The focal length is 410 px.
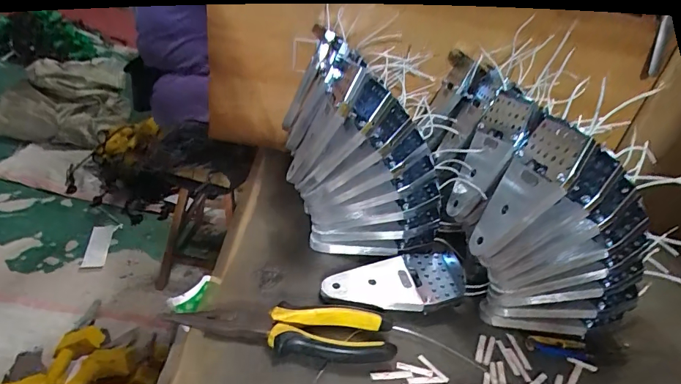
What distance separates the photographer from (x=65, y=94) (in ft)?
5.745

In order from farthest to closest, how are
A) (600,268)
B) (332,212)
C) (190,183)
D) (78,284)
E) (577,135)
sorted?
(78,284) → (190,183) → (332,212) → (600,268) → (577,135)

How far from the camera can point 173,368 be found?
31.4 cm

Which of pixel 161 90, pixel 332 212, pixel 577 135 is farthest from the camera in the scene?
pixel 161 90

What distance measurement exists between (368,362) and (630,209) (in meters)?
0.251

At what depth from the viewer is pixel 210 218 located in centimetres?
163.8

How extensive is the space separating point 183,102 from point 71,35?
6.518 feet

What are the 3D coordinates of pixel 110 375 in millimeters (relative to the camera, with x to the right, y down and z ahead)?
(-549, 438, 988)

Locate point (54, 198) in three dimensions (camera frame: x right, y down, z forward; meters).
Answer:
(-1.058, 0.026, 1.530)

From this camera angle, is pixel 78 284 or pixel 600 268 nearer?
pixel 600 268

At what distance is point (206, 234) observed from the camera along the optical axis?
169.8 centimetres

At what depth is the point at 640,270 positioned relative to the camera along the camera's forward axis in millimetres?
380

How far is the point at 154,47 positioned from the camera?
0.869 m

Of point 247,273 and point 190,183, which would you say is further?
point 190,183

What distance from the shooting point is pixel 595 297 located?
38.5cm

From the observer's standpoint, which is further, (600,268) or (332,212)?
(332,212)

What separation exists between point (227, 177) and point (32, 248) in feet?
2.713

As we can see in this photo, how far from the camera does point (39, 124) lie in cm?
171.8

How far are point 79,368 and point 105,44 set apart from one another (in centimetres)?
186.4

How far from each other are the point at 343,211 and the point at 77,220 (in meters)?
1.390

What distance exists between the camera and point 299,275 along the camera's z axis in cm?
42.4

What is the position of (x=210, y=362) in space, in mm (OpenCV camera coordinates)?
(-99, 130, 316)

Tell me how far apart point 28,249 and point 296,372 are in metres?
1.397
